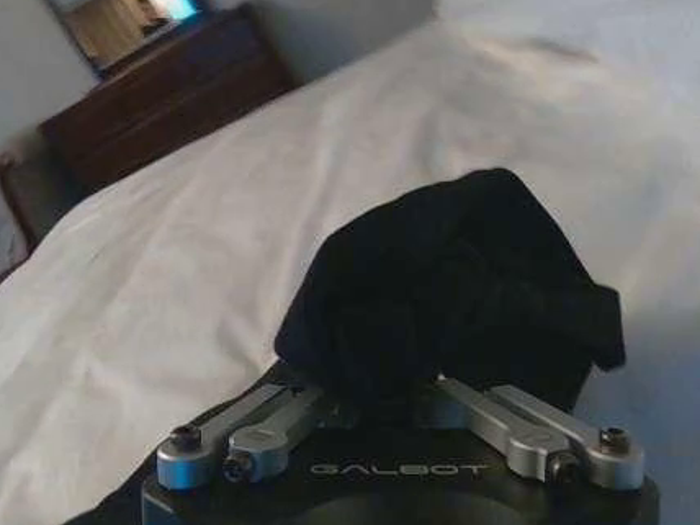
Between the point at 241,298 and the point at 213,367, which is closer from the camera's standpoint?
the point at 213,367

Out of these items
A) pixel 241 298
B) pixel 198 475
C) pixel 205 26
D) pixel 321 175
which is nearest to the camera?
pixel 198 475

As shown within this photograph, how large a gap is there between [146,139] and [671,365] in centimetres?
295.6

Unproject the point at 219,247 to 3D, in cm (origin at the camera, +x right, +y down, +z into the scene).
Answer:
(-14.5, -1.7, 71.1)

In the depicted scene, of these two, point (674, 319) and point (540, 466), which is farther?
point (674, 319)

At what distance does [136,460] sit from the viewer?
0.45 metres

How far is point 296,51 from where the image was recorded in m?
3.29

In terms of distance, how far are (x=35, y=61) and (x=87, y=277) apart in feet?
9.40

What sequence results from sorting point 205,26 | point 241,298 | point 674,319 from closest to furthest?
1. point 674,319
2. point 241,298
3. point 205,26

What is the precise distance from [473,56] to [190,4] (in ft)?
8.57

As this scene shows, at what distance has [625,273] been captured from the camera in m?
0.34

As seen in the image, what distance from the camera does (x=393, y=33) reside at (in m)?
3.25

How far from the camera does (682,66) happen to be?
0.42m

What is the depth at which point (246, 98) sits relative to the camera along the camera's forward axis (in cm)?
290.6

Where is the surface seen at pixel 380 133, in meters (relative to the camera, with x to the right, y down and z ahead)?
(0.034, -0.144, 0.708)

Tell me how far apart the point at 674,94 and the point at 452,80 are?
0.37 m

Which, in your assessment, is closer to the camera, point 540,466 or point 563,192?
point 540,466

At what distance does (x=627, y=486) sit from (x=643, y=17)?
0.44 metres

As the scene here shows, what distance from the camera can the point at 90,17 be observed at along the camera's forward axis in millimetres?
3129

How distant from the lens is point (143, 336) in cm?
60.8

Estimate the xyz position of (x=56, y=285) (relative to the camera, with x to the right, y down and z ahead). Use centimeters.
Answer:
(-42.8, 3.3, 93.0)

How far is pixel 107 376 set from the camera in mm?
569

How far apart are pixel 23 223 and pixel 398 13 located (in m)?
2.08
